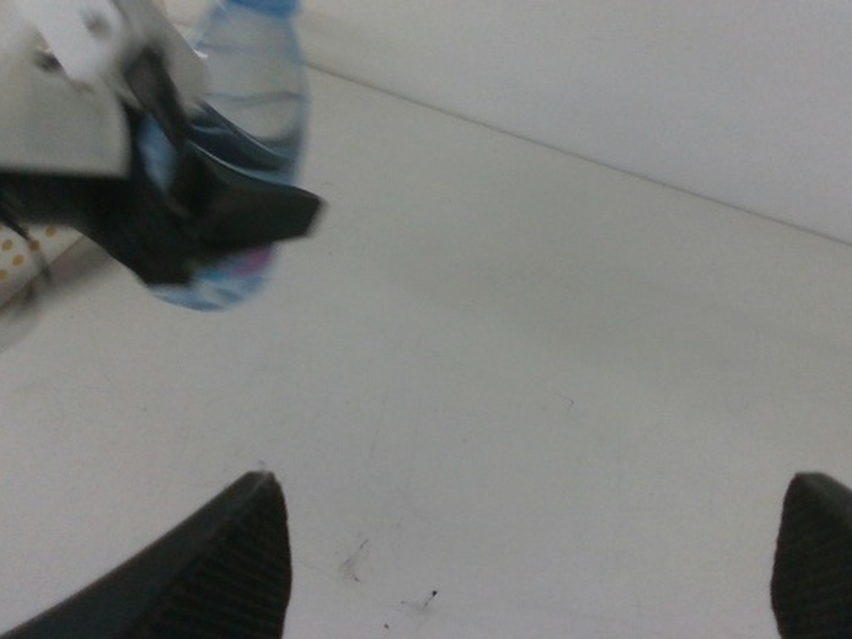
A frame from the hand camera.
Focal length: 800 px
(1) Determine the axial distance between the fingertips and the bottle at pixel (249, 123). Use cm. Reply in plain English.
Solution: Ignoring sideways offset, the bottle at pixel (249, 123) is ahead of the fingertips along the approach axis by 23.4 centimetres.
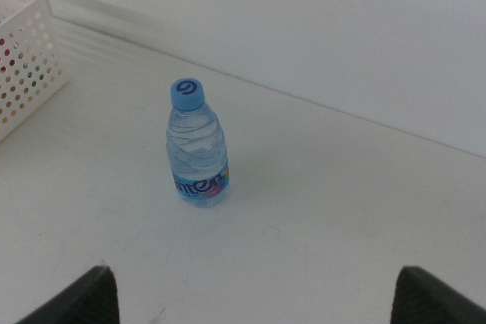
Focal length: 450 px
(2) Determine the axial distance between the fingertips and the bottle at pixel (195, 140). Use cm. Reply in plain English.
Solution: Ignoring sideways offset, the bottle at pixel (195, 140) is ahead of the fingertips along the approach axis by 34.5 centimetres.
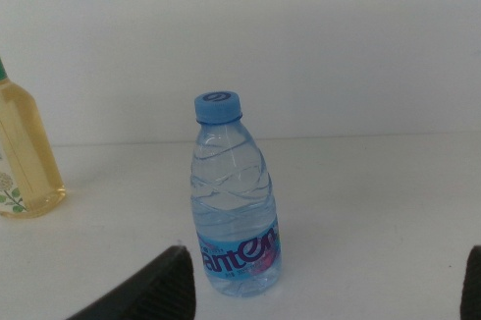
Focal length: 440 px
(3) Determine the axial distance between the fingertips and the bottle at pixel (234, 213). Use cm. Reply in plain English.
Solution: Ignoring sideways offset, the bottle at pixel (234, 213) is ahead of the fingertips along the approach axis by 19.4 centimetres.
